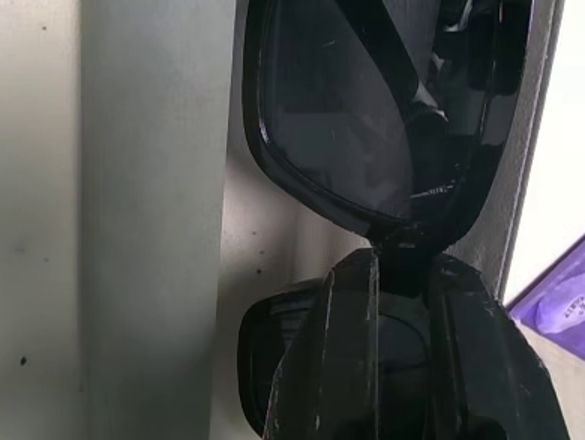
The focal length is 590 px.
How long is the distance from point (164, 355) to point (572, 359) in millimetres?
159

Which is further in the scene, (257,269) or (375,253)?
(257,269)

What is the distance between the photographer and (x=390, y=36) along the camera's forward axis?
0.109m

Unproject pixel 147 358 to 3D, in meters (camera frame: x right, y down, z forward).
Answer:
(-0.030, 0.029, 0.125)

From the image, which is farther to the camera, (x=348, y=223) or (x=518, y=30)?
(x=348, y=223)

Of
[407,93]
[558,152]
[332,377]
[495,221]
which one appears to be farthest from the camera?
[558,152]

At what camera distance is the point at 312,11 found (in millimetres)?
112

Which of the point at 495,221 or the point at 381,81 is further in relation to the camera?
the point at 495,221

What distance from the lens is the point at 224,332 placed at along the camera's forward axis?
0.161 m

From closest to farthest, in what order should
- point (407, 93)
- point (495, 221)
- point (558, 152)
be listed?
point (407, 93)
point (495, 221)
point (558, 152)

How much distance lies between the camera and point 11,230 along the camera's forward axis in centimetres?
12.4

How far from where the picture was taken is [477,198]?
0.110 meters

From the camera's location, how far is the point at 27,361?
0.135 meters

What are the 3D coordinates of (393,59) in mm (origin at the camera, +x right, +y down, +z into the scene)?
(19, -30, 110)

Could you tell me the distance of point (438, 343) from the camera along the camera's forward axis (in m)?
0.097

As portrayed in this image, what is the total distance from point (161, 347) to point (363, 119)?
62 mm

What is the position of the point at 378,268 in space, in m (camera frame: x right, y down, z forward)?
(0.018, 0.010, 0.119)

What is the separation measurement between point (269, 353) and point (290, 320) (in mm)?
11

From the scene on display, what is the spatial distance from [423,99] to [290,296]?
53 mm

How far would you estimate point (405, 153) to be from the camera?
11.3 cm

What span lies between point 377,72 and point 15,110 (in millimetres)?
70

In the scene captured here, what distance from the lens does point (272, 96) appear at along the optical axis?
119 millimetres
